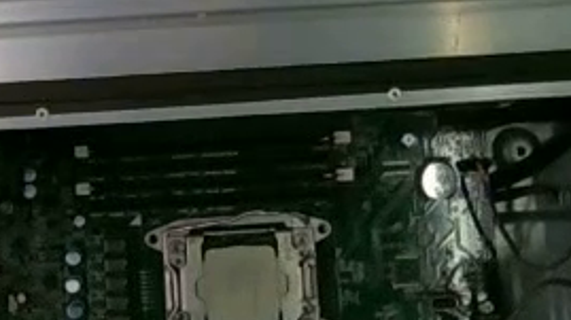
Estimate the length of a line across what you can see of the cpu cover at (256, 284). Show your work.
Physical span ≈ 8.4 cm
Edges: (163, 289), (316, 281)
Span in pixels = √((316 − 163)² + (289 − 281)²) = 153 px
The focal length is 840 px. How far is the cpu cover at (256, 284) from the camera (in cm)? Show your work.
Depth = focal length × physical span / span in pixels = 840 × 8.4 / 153 = 46.1 cm
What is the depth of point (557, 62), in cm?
32.9
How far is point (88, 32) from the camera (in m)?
0.511
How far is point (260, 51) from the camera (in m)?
0.508
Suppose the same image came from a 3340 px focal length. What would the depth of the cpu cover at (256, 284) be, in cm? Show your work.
Depth = focal length × physical span / span in pixels = 3340 × 8.4 / 153 = 183.4 cm
